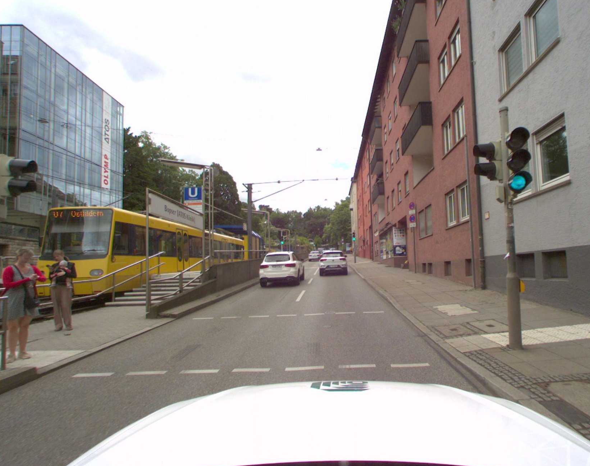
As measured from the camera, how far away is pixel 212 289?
13.3m

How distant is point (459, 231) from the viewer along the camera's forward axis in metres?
11.6

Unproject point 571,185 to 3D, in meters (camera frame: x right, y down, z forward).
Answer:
(5.19, -0.88, 6.05)

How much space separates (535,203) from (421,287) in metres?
5.35

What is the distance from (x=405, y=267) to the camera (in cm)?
2225

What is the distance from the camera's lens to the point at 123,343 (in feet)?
22.0

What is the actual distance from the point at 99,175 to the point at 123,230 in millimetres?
29233

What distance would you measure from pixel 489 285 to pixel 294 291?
7.59 meters

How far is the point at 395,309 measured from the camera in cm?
868

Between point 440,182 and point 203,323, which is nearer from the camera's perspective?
point 203,323

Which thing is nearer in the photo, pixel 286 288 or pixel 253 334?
pixel 253 334

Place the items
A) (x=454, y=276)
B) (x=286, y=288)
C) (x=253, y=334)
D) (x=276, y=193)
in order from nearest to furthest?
(x=253, y=334) < (x=454, y=276) < (x=286, y=288) < (x=276, y=193)

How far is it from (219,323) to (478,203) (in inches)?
309

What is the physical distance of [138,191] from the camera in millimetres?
46946

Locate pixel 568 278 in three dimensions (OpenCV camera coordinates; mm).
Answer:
(5244, 856, 6099)

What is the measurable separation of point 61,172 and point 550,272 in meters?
38.7

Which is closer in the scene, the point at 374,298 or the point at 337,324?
the point at 337,324

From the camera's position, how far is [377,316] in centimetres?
819

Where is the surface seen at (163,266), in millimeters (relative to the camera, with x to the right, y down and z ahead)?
(-5773, 1508, 16443)

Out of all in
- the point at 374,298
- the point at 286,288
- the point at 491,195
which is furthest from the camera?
the point at 286,288

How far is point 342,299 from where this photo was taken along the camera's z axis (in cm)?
1110

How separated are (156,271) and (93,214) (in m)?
3.52

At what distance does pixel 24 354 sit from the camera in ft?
18.8
